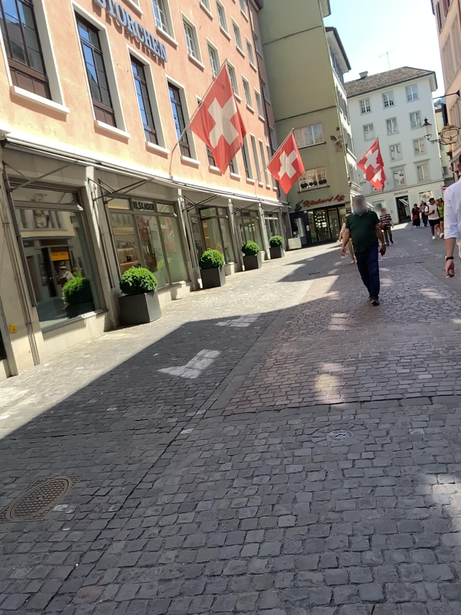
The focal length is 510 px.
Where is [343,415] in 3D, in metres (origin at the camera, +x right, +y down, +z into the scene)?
(0.78, 0.76, 3.57)

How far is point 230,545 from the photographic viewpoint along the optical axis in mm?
2303

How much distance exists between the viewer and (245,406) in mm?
4172

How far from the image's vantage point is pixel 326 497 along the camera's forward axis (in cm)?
253

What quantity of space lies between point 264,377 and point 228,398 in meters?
0.57

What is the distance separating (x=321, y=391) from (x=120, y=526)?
2.04 m

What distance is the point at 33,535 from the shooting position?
9.00ft

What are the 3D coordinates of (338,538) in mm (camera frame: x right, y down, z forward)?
(456, 989, 2188)

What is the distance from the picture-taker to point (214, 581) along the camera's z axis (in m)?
2.08

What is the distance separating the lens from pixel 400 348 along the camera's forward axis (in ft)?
16.0

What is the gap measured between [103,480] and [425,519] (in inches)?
76.7

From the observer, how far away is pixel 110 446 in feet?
12.4

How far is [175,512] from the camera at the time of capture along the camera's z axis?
2699 mm

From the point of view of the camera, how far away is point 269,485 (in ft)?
9.12

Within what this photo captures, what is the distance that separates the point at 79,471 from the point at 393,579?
2.25m

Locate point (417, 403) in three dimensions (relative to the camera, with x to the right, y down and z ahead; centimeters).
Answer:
(128, 67, 352)
